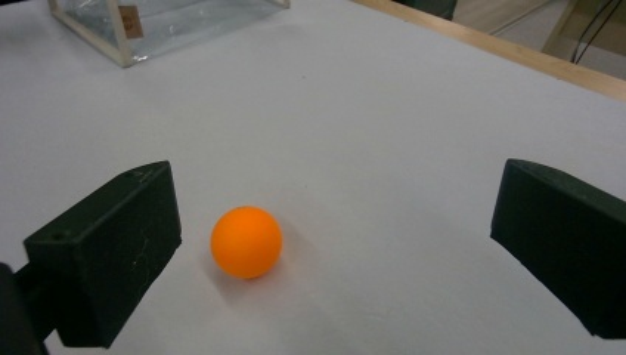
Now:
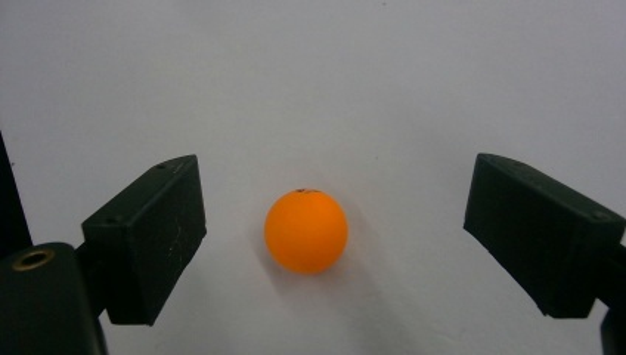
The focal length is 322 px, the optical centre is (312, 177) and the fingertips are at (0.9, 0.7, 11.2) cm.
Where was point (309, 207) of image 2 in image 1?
[248, 219]
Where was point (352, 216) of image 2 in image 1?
[286, 229]
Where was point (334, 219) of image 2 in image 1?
[271, 229]
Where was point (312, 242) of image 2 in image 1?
[252, 246]
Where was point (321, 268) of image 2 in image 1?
[262, 271]
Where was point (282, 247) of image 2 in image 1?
[228, 256]
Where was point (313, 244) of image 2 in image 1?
[253, 248]
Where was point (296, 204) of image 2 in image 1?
[237, 218]
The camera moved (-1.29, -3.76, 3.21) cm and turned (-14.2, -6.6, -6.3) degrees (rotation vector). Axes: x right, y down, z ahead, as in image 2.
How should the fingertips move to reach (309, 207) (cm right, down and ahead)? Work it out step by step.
In image 1: (248, 219)
Lens distortion: small
With the camera's turn undone = (248, 219) rotated by (14.2, 6.6, 6.3) degrees = (286, 134)
Disparity in y = 134 - 207 = -73 px
Pixels from centre = 134 - 177 = -43 px
Depth = (focal length * move down - pixels from centre * move ahead) / disparity = (322 * (-3.76) - (-43) * 3.21) / (-73) = (-1210.72 - (-138.03)) / (-73) = -1072.69 / (-73) = 14.7 cm
Right of the camera = (x - centre x) * depth / focal length = (309 - 312) * 14.7 / 322 = -0.1 cm
Down from the camera = (y - centre y) * depth / focal length = (207 - 177) * 14.7 / 322 = 1.4 cm
Offset = (right, down, depth) - fingertips = (-0.1, 1.4, 14.7) - (0.9, 0.7, 11.2) = (-1.0, 0.7, 3.5) cm
Would the fingertips close on that exact spot? no
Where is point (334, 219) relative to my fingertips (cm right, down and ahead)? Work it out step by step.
In image 1: (271, 229)
Lens distortion: small
With the camera's turn undone = (271, 229) rotated by (14.2, 6.6, 6.3) degrees = (308, 146)
Disparity in y = 146 - 219 = -73 px
Pixels from centre = 146 - 177 = -31 px
Depth = (focal length * move down - pixels from centre * move ahead) / disparity = (322 * (-3.76) - (-31) * 3.21) / (-73) = (-1210.72 - (-99.51)) / (-73) = -1111.21 / (-73) = 15.2 cm
Right of the camera = (x - centre x) * depth / focal length = (334 - 312) * 15.2 / 322 = 1.0 cm
Down from the camera = (y - centre y) * depth / focal length = (219 - 177) * 15.2 / 322 = 2.0 cm
Offset = (right, down, depth) - fingertips = (1.0, 2.0, 15.2) - (0.9, 0.7, 11.2) = (0.1, 1.3, 4.0) cm
Would the fingertips close on that exact spot? no
